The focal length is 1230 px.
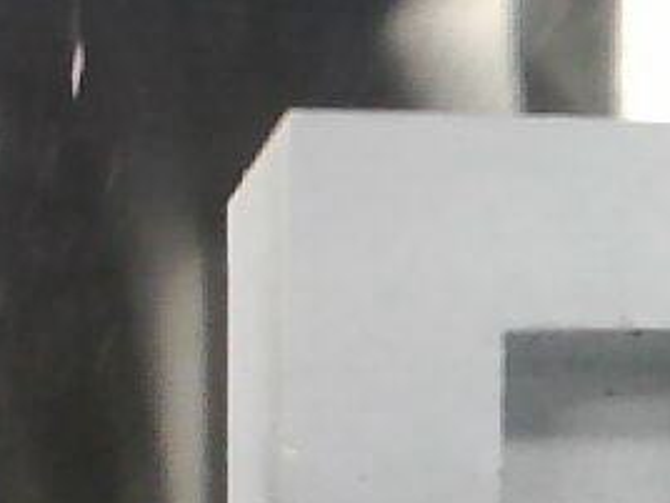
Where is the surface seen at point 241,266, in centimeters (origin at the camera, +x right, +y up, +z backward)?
(-1.1, -0.2, -15.2)

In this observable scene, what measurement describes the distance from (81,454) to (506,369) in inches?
4.19

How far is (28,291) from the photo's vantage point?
8.44 inches

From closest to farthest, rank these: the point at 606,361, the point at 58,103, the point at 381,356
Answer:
the point at 381,356 → the point at 606,361 → the point at 58,103

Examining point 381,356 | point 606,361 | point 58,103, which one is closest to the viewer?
point 381,356

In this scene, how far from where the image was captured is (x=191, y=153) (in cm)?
22.2

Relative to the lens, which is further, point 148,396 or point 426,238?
point 148,396

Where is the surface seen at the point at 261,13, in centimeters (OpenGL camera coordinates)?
(-1.3, 4.4, -23.0)

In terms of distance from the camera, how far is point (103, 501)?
0.697ft

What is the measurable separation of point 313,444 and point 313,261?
0.63 inches

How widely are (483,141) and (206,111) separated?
0.396 ft

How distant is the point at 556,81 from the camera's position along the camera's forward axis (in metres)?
0.225

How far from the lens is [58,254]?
0.711 ft

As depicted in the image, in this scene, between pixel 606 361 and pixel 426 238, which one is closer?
pixel 426 238

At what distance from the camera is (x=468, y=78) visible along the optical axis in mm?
222

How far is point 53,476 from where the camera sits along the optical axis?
0.211m

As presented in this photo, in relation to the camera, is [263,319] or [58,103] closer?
[263,319]

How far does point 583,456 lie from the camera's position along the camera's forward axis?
12.9 cm

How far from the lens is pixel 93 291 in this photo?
0.718ft

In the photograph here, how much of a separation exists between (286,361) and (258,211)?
27 millimetres

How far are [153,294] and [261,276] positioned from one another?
0.320ft

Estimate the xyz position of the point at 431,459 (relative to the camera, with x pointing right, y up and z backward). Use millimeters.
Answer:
(8, -18, -108)

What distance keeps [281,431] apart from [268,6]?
0.444ft
